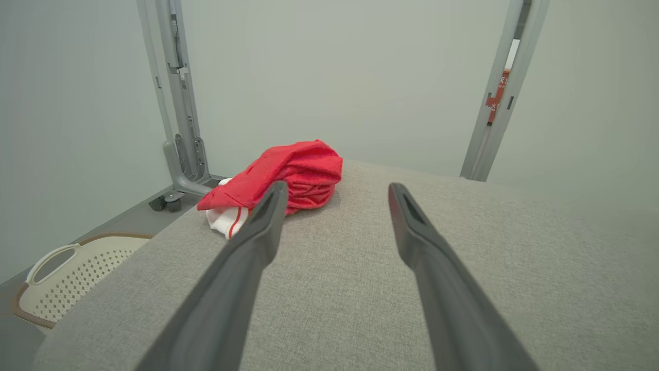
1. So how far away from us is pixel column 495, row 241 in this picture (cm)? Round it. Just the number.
31
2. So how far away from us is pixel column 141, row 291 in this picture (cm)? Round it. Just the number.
24
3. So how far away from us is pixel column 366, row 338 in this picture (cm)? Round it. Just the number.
21
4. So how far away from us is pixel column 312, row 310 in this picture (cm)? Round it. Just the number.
23
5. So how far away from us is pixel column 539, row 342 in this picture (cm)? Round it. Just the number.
20
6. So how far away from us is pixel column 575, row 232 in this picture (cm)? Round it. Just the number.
33
